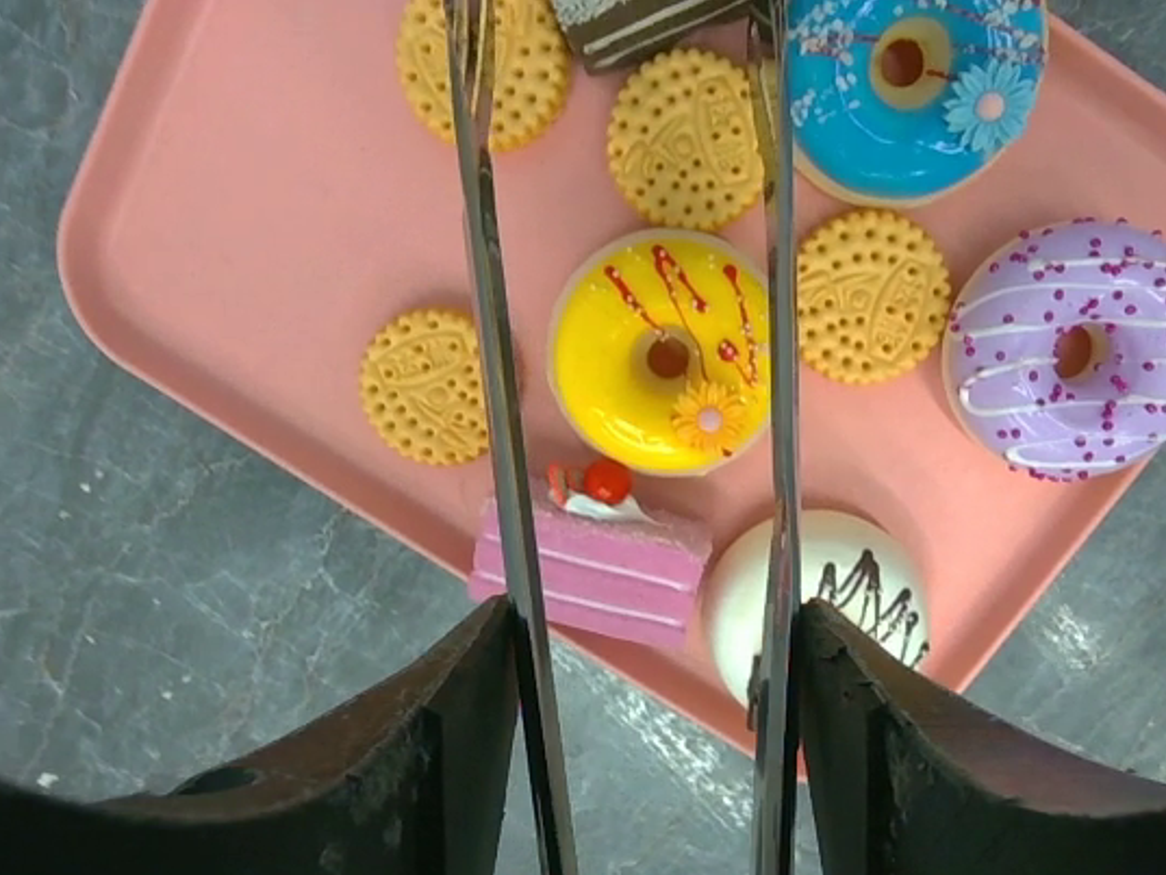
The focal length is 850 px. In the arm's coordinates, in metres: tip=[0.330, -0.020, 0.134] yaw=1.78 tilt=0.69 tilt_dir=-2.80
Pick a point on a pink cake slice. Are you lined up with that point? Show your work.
Pink cake slice: pixel (619, 580)
Where the gripper would land, going straight down: (696, 498)
Gap right in the picture ≈ -0.020 m
Gap up in the picture ≈ -0.019 m
Picture right, in the arm's axes = (cos(yaw), sin(yaw)) = (cos(1.78), sin(1.78)) = (-0.208, 0.978)
Picture up, in the arm's axes = (-sin(yaw), cos(yaw)) = (-0.978, -0.208)
Move = gap right × picture right + gap up × picture up = -0.020 × (-0.208, 0.978) + (-0.019) × (-0.978, -0.208) = (0.023, -0.016) m
New position = tip + move = (0.330, -0.020) + (0.023, -0.016) = (0.353, -0.036) m
Distance to move = √(0.023² + (-0.016)²) = 0.028 m
Lined up (within 0.02 m)? 0.028 ≥ 0.02, so no
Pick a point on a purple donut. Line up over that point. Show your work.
Purple donut: pixel (1078, 359)
Where the gripper would land, going straight down: (696, 498)
Gap right in the picture ≈ 0.107 m
Gap up in the picture ≈ 0.043 m
Picture right, in the arm's axes = (cos(yaw), sin(yaw)) = (cos(1.78), sin(1.78)) = (-0.208, 0.978)
Picture up, in the arm's axes = (-sin(yaw), cos(yaw)) = (-0.978, -0.208)
Move = gap right × picture right + gap up × picture up = 0.107 × (-0.208, 0.978) + 0.043 × (-0.978, -0.208) = (-0.064, 0.096) m
New position = tip + move = (0.330, -0.020) + (-0.064, 0.096) = (0.266, 0.076) m
Distance to move = √((-0.064)² + 0.096²) = 0.115 m
Lined up before moving (within 0.02 m)? 0.115 ≥ 0.02, so no
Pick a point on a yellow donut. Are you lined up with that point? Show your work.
Yellow donut: pixel (658, 331)
Where the gripper would land, going straight down: (696, 498)
Gap right in the picture ≈ -0.009 m
Gap up in the picture ≈ 0.051 m
Picture right, in the arm's axes = (cos(yaw), sin(yaw)) = (cos(1.78), sin(1.78)) = (-0.208, 0.978)
Picture up, in the arm's axes = (-sin(yaw), cos(yaw)) = (-0.978, -0.208)
Move = gap right × picture right + gap up × picture up = -0.009 × (-0.208, 0.978) + 0.051 × (-0.978, -0.208) = (-0.048, -0.019) m
New position = tip + move = (0.330, -0.020) + (-0.048, -0.019) = (0.282, -0.039) m
Distance to move = √((-0.048)² + (-0.019)²) = 0.052 m
Lined up (within 0.02 m)? 0.052 ≥ 0.02, so no
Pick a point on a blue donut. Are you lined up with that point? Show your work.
Blue donut: pixel (915, 87)
Where the gripper would land, going straight down: (696, 498)
Gap right in the picture ≈ 0.055 m
Gap up in the picture ≈ 0.108 m
Picture right, in the arm's axes = (cos(yaw), sin(yaw)) = (cos(1.78), sin(1.78)) = (-0.208, 0.978)
Picture up, in the arm's axes = (-sin(yaw), cos(yaw)) = (-0.978, -0.208)
Move = gap right × picture right + gap up × picture up = 0.055 × (-0.208, 0.978) + 0.108 × (-0.978, -0.208) = (-0.117, 0.031) m
New position = tip + move = (0.330, -0.020) + (-0.117, 0.031) = (0.213, 0.011) m
Distance to move = √((-0.117)² + 0.031²) = 0.121 m
Lined up (within 0.02 m)? 0.121 ≥ 0.02, so no
